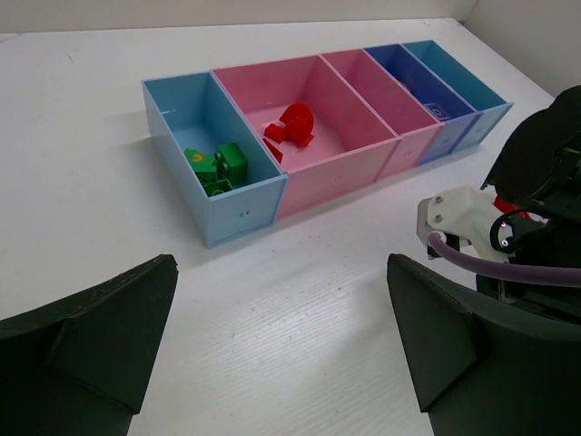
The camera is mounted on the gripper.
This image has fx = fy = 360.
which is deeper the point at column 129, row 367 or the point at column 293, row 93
Farther: the point at column 293, row 93
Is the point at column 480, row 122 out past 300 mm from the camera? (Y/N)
Y.
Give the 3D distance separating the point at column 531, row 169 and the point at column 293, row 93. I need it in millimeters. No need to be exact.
~338 mm
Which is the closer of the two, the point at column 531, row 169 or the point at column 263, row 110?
The closer one is the point at column 531, row 169.
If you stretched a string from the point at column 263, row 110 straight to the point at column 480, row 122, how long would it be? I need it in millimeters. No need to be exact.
About 290 mm apart.
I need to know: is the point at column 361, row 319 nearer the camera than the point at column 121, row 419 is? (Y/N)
N.
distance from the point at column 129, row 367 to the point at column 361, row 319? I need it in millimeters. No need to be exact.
About 251 mm, straight-line.
